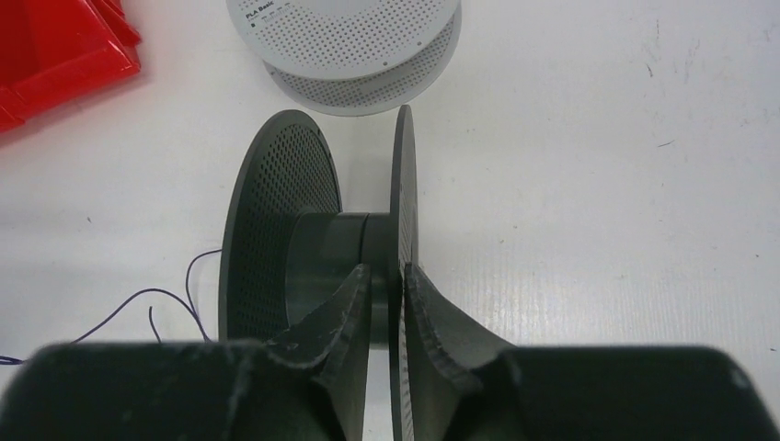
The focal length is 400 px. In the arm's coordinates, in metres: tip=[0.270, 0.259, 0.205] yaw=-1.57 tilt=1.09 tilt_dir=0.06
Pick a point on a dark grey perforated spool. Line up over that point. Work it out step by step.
Dark grey perforated spool: at (296, 245)
Where the gripper would land: (417, 290)
Error right in the image ≈ -0.052 m
Error up in the image ≈ 0.017 m
Image right, in the arm's axes = (cos(yaw), sin(yaw)) = (cos(-1.57), sin(-1.57)) = (0.001, -1.000)
Image up, in the arm's axes = (-sin(yaw), cos(yaw)) = (1.000, 0.001)
Move = error right * image right + error up * image up = -0.052 * (0.001, -1.000) + 0.017 * (1.000, 0.001) = (0.017, 0.052) m
Goal = tip + move = (0.270, 0.259) + (0.017, 0.052) = (0.287, 0.311) m
Distance to move = sqrt(0.017^2 + 0.052^2) = 0.055 m
Lined up before the move (within 0.02 m)? 0.055 >= 0.02, so no
